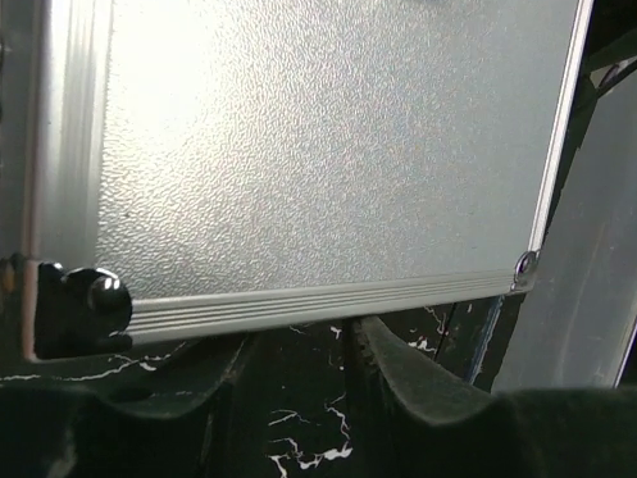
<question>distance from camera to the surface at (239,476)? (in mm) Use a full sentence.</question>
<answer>In camera coordinates, the surface at (239,476) has a depth of 82 millimetres.</answer>
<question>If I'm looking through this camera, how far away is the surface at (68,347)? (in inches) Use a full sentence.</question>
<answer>The camera sees the surface at (68,347) at a depth of 3.2 inches.</answer>
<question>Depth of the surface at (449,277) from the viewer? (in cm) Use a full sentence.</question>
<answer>The distance from the camera to the surface at (449,277) is 14.2 centimetres.</answer>
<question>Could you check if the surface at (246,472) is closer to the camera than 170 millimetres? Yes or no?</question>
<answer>Yes</answer>
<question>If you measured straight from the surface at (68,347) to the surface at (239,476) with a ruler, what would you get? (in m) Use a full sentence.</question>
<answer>The surface at (68,347) and the surface at (239,476) are 0.035 metres apart.</answer>
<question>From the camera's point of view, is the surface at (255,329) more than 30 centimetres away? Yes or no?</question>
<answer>No</answer>
